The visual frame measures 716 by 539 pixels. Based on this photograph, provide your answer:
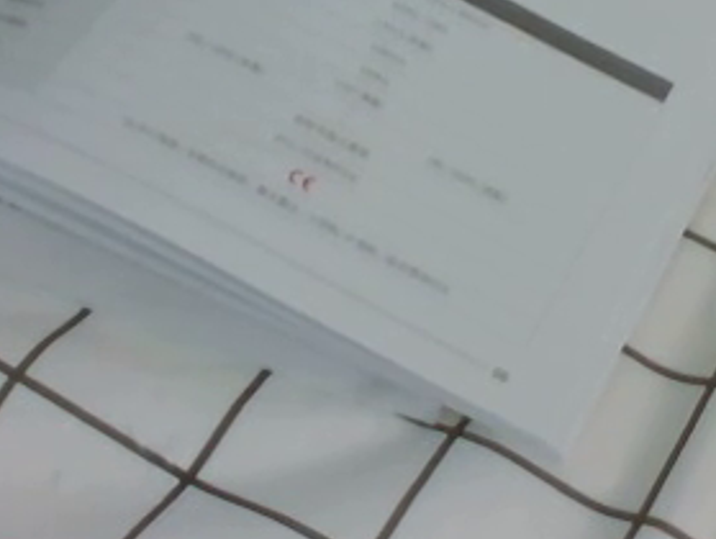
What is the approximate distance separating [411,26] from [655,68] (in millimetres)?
65

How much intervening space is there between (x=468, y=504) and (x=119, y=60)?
0.14 meters

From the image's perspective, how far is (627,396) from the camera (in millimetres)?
359

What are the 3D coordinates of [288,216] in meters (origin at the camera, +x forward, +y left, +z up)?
(0.373, 0.017, 0.013)

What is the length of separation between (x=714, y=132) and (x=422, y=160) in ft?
0.26

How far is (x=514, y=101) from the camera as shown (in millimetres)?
397

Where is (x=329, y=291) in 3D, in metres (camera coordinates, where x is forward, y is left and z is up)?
(0.364, 0.007, -0.005)

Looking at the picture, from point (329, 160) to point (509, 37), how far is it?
0.06m

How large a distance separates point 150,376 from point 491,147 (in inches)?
4.00

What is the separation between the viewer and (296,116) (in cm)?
38.9

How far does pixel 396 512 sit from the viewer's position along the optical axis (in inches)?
13.61

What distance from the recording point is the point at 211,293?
1.221ft

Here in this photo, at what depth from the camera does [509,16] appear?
16.20 inches

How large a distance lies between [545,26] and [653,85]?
1.29 inches

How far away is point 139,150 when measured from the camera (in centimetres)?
38.2

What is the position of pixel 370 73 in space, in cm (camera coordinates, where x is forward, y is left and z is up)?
(39.7, -0.3, 5.0)

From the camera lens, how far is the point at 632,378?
36.2cm

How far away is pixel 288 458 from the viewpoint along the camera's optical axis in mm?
353
